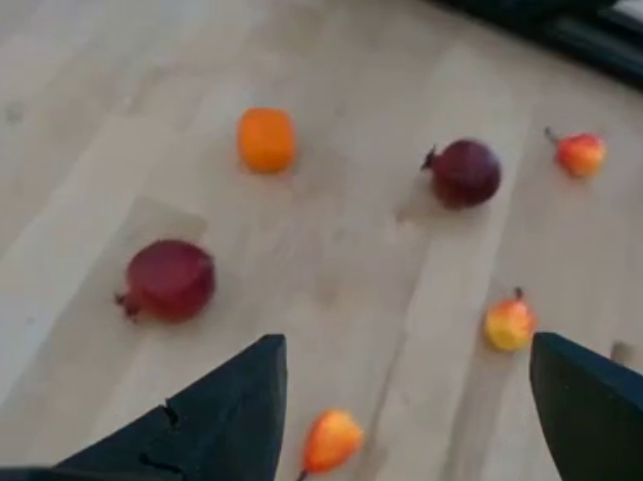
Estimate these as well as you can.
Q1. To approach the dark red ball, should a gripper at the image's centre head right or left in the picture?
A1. left

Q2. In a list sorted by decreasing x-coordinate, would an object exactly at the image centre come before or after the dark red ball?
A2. before

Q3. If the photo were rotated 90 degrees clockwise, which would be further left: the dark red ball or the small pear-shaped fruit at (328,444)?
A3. the small pear-shaped fruit

